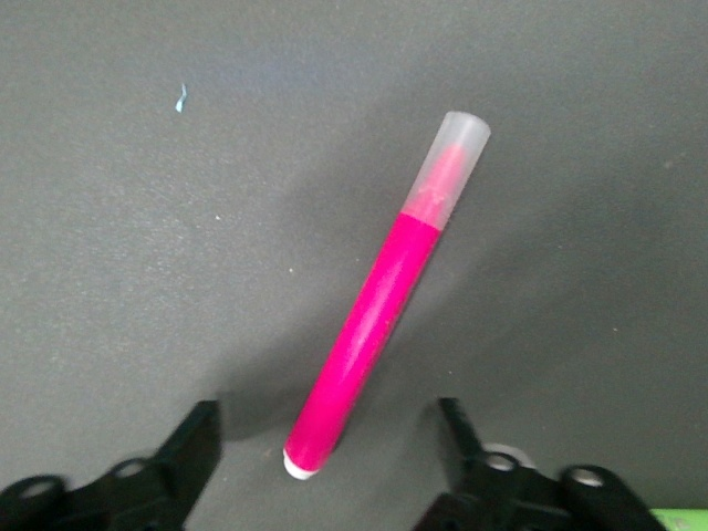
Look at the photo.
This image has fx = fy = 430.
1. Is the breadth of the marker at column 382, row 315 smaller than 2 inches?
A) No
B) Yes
B
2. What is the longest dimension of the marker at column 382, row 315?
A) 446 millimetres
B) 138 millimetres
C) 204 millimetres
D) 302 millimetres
B
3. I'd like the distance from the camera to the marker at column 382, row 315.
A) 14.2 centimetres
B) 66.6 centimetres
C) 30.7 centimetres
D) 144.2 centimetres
A
